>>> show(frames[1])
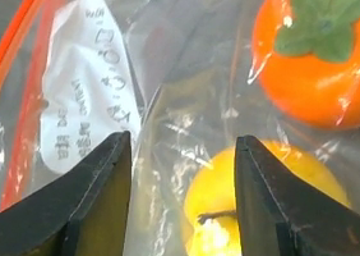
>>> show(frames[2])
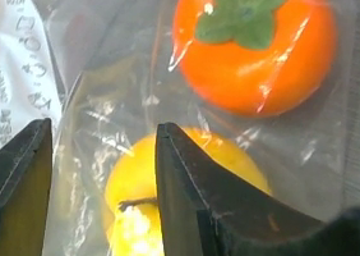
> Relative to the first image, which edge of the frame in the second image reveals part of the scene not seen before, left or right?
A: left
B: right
B
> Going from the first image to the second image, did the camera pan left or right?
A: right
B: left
A
